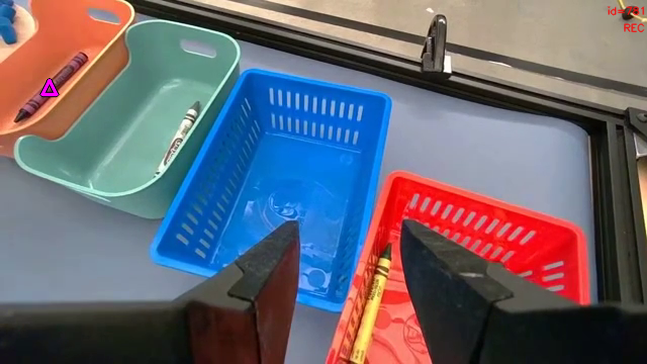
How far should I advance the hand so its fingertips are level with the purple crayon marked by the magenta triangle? 20.6 cm
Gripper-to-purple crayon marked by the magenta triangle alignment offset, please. 25.6 cm to the left and 3.2 cm up
